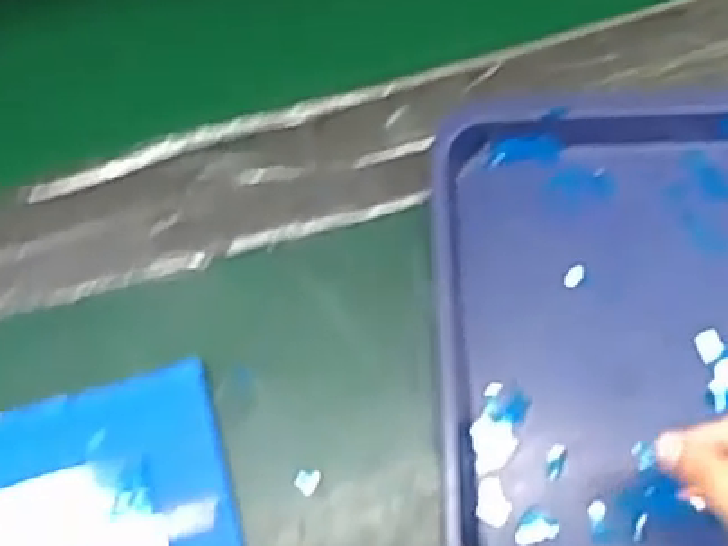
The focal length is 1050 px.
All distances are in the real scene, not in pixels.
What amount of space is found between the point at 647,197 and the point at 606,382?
112mm

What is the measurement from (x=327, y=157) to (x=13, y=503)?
259mm

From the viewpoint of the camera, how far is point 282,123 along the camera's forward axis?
64.0cm

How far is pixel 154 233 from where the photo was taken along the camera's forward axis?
2.049ft

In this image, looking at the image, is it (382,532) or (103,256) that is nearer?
(382,532)

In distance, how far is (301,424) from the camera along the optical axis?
22.99 inches

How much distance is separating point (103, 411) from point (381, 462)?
0.510 ft

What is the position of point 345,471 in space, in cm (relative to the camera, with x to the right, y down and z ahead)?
(-1.0, 10.6, 57.7)

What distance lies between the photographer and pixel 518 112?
1.996 feet

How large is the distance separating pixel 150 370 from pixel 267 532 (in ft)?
0.364

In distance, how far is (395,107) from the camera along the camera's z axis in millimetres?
637

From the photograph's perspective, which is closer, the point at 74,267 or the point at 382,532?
the point at 382,532

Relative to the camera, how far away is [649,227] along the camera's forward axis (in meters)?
0.604

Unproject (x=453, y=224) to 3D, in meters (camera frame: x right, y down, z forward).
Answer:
(0.050, -0.028, 0.586)

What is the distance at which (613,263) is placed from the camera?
0.601 meters

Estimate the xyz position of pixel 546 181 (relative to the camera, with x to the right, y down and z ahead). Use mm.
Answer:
(107, -54, 611)

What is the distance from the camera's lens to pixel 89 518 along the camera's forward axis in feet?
1.852

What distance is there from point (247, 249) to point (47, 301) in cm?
12.1

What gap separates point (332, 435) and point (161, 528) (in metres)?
0.102

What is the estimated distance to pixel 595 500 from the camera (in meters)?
0.563

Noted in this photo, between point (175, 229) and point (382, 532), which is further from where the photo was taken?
point (175, 229)
